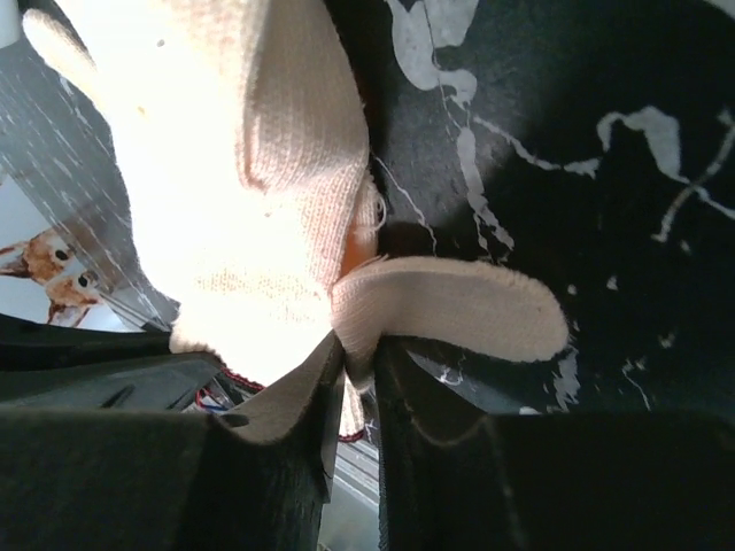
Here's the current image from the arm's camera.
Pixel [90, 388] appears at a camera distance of 184mm.
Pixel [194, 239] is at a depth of 146mm.
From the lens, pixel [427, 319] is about 120mm away.
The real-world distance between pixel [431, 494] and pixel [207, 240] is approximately 116mm.
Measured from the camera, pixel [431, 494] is 51mm away.
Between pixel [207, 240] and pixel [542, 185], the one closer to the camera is pixel [542, 185].
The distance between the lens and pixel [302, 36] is 82mm.
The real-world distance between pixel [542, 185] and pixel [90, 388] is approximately 190mm.
